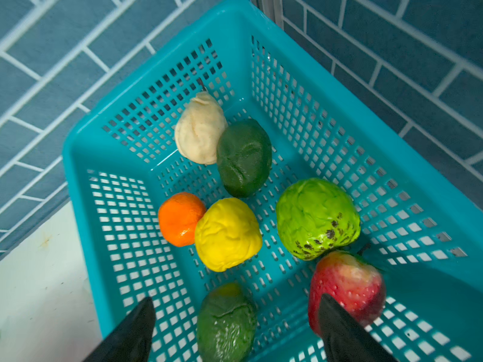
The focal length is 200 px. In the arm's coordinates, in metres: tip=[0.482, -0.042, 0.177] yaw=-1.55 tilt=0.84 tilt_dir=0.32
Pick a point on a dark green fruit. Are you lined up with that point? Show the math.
Dark green fruit: pixel (244, 157)
Spot straight below the gripper: (274, 279)
Gap right in the picture ≈ -0.014 m
Gap up in the picture ≈ 0.117 m
Picture right, in the arm's axes = (cos(yaw), sin(yaw)) = (cos(-1.55), sin(-1.55)) = (0.021, -1.000)
Picture up, in the arm's axes = (-sin(yaw), cos(yaw)) = (1.000, 0.021)
Move = gap right × picture right + gap up × picture up = -0.014 × (0.021, -1.000) + 0.117 × (1.000, 0.021) = (0.117, 0.016) m
New position = tip + move = (0.482, -0.042) + (0.117, 0.016) = (0.599, -0.026) m
Distance to move = √(0.117² + 0.016²) = 0.118 m
Lined up (within 0.02 m)? 0.118 ≥ 0.02, so no
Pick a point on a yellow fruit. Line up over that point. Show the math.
Yellow fruit: pixel (227, 233)
Spot straight below the gripper: (274, 279)
Gap right in the picture ≈ -0.032 m
Gap up in the picture ≈ 0.043 m
Picture right, in the arm's axes = (cos(yaw), sin(yaw)) = (cos(-1.55), sin(-1.55)) = (0.021, -1.000)
Picture up, in the arm's axes = (-sin(yaw), cos(yaw)) = (1.000, 0.021)
Move = gap right × picture right + gap up × picture up = -0.032 × (0.021, -1.000) + 0.043 × (1.000, 0.021) = (0.042, 0.033) m
New position = tip + move = (0.482, -0.042) + (0.042, 0.033) = (0.524, -0.009) m
Distance to move = √(0.042² + 0.033²) = 0.053 m
Already lined up (within 0.02 m)? 0.053 ≥ 0.02, so no
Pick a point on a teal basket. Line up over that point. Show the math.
Teal basket: pixel (409, 175)
Spot straight below the gripper: (274, 279)
Gap right in the picture ≈ 0.106 m
Gap up in the picture ≈ 0.068 m
Picture right, in the arm's axes = (cos(yaw), sin(yaw)) = (cos(-1.55), sin(-1.55)) = (0.021, -1.000)
Picture up, in the arm's axes = (-sin(yaw), cos(yaw)) = (1.000, 0.021)
Move = gap right × picture right + gap up × picture up = 0.106 × (0.021, -1.000) + 0.068 × (1.000, 0.021) = (0.070, -0.105) m
New position = tip + move = (0.482, -0.042) + (0.070, -0.105) = (0.552, -0.147) m
Distance to move = √(0.070² + (-0.105)²) = 0.126 m
Already lined up (within 0.02 m)? 0.126 ≥ 0.02, so no
